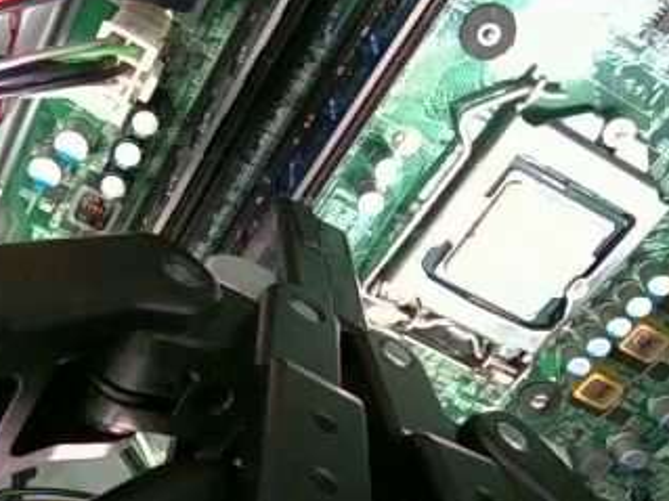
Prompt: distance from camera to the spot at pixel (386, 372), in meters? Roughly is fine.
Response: 0.13 meters

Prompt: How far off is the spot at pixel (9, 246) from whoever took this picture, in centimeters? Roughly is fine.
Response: 10 centimeters

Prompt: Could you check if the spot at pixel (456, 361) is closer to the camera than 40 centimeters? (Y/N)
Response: Y

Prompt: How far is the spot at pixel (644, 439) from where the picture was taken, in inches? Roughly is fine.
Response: 10 inches

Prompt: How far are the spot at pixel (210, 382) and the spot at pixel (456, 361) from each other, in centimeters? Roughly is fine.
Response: 13 centimeters

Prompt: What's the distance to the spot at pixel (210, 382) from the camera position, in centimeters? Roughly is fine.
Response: 11 centimeters

